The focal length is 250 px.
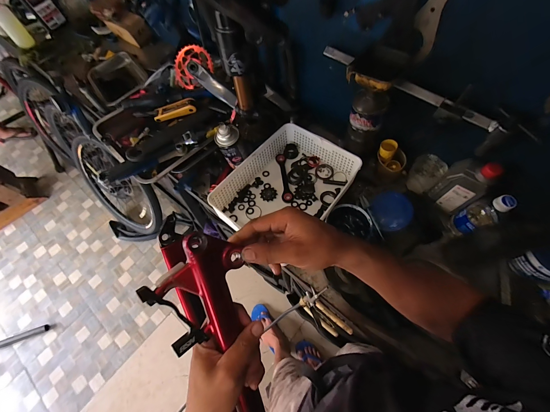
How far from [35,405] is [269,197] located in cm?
169.3

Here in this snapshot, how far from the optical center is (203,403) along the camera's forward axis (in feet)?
0.877

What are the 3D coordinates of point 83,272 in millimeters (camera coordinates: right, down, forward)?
(-1218, 421, 1594)

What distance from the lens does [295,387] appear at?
60.9cm

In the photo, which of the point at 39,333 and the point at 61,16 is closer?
the point at 61,16

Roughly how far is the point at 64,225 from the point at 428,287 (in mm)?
2211

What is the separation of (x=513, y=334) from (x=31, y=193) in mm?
2592

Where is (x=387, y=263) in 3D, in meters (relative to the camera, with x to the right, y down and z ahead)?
(0.143, 0.073, 0.318)

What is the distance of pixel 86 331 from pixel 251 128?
5.058 ft

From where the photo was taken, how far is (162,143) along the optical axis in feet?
2.226

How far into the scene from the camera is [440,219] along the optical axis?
61.0cm

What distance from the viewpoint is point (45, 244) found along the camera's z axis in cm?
170.3

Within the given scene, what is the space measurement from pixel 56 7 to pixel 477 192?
179.5cm

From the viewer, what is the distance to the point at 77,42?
3.668 ft

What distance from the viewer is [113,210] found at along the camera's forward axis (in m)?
1.672

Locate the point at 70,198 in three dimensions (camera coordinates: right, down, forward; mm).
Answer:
(-1502, -53, 1840)

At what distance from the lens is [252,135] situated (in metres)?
0.682

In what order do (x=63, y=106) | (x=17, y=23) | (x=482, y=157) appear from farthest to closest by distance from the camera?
1. (x=17, y=23)
2. (x=63, y=106)
3. (x=482, y=157)

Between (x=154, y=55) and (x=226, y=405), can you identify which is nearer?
(x=226, y=405)

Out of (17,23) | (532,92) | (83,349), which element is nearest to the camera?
(532,92)

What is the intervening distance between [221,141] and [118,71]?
29.99 inches

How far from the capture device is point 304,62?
0.660 metres

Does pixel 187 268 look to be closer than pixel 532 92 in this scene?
Yes
